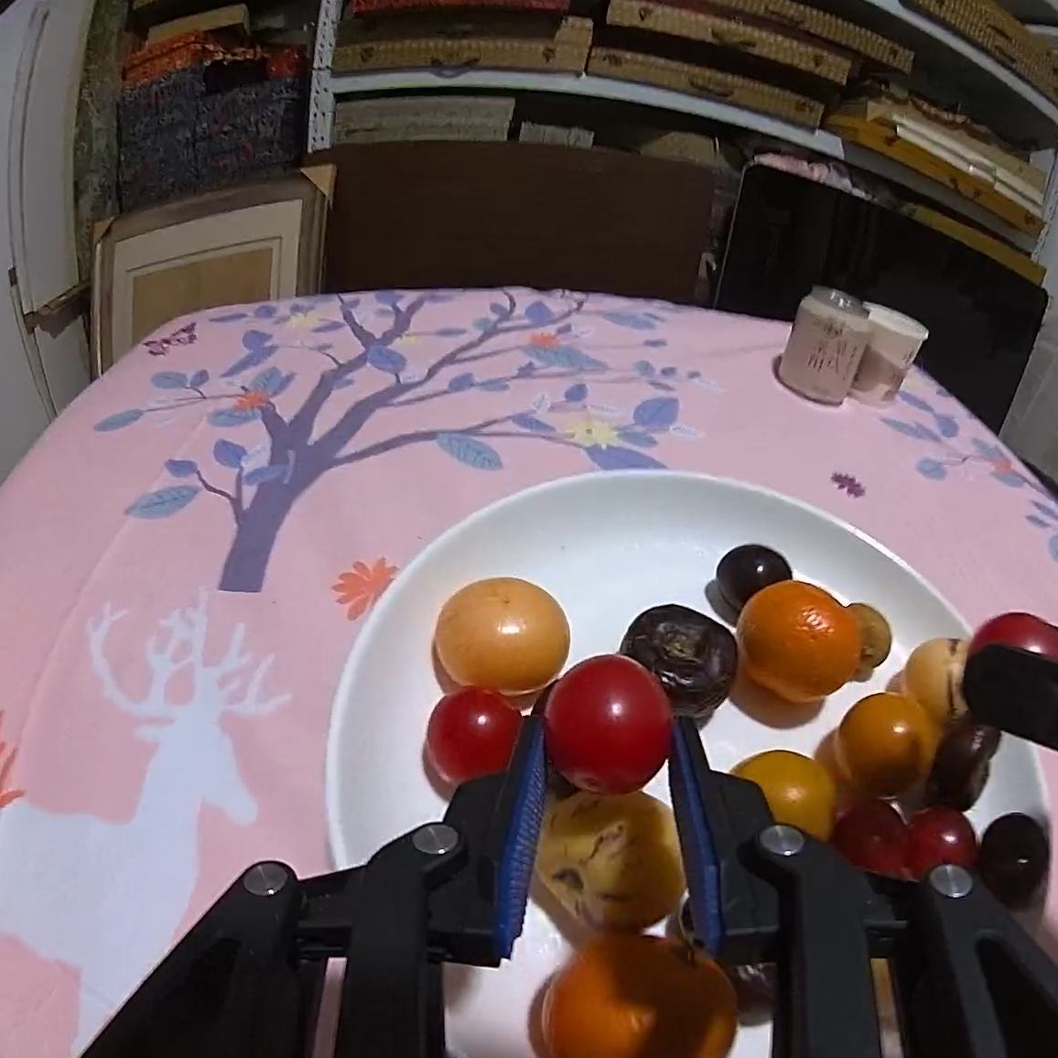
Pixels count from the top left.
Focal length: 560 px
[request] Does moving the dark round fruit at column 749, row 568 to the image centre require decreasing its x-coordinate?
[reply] yes
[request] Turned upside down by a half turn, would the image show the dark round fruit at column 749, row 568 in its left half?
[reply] yes
